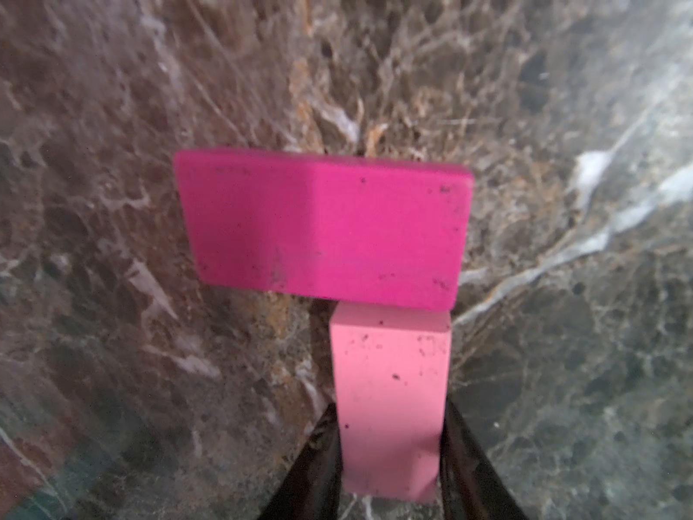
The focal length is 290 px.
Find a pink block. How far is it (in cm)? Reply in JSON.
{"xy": [390, 343], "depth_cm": 6.9}
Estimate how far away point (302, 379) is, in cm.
9.8
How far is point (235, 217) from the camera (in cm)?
6.2
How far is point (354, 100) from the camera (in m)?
0.064
